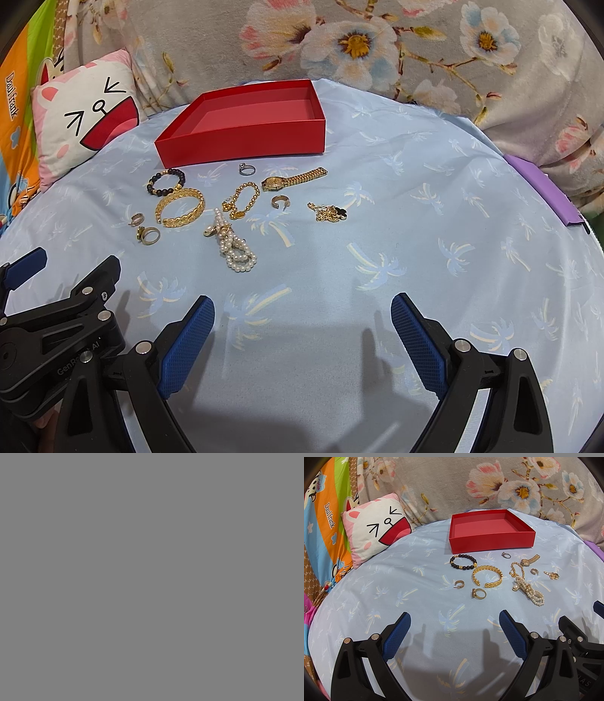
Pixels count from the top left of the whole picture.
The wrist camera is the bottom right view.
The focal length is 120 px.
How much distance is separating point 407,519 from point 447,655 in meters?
0.619

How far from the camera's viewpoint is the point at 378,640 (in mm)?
60

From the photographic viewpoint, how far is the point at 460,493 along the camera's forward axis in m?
0.434

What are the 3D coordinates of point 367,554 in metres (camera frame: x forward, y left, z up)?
(0.400, 0.390, 0.110)

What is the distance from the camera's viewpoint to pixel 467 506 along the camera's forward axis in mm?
484

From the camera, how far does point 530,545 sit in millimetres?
267

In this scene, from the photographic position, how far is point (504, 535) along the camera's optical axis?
255 millimetres

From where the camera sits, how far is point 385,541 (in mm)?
441

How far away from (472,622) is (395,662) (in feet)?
0.403

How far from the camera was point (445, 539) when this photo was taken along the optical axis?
0.390 m

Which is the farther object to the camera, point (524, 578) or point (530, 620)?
point (524, 578)

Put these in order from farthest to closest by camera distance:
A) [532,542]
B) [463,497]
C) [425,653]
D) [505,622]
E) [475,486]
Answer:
[463,497]
[475,486]
[532,542]
[425,653]
[505,622]

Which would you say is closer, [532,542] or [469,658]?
[469,658]

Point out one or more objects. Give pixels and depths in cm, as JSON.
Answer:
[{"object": "light-blue palm-print bedsheet", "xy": [397, 577], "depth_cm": 26.2}, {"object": "open red cardboard box", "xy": [491, 539], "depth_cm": 26.6}]

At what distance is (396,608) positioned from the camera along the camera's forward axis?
0.188 m

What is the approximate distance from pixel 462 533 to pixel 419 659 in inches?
15.32

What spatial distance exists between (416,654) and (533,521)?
1.895 ft

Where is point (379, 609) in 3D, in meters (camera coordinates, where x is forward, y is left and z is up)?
(0.188, 0.148, -0.061)
